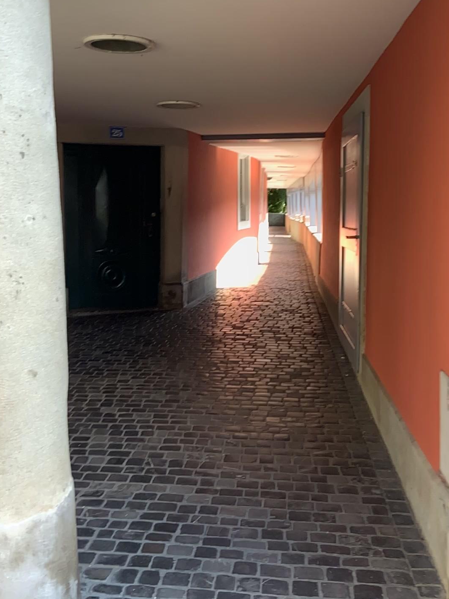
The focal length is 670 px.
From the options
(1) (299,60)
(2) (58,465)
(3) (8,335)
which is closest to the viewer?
(3) (8,335)

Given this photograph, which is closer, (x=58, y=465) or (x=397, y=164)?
(x=58, y=465)

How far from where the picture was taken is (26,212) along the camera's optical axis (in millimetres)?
1931

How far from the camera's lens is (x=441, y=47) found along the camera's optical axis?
243 cm

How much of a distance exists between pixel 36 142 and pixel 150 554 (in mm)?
1584

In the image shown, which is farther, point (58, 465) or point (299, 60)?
point (299, 60)

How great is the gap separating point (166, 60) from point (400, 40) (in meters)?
1.43

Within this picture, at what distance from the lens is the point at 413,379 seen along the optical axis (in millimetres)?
3011

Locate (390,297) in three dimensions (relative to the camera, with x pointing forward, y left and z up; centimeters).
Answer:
(369, -91, 1)

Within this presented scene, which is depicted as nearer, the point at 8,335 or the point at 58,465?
the point at 8,335

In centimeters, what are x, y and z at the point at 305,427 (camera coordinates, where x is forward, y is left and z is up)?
(393, -47, -73)

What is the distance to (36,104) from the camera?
6.35 ft

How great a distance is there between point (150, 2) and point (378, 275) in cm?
213

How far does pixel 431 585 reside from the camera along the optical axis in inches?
94.6

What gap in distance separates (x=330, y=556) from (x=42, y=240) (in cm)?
160

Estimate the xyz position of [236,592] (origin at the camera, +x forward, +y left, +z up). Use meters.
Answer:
(2.37, -0.04, -1.00)

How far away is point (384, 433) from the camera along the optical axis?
145 inches

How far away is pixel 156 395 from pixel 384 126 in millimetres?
2221

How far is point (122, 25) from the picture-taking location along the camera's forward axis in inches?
124

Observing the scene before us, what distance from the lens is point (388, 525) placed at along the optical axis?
2.82 metres

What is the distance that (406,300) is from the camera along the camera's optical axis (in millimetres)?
3238

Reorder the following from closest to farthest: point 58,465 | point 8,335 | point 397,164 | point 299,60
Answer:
point 8,335 < point 58,465 < point 397,164 < point 299,60

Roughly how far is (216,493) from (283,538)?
463mm
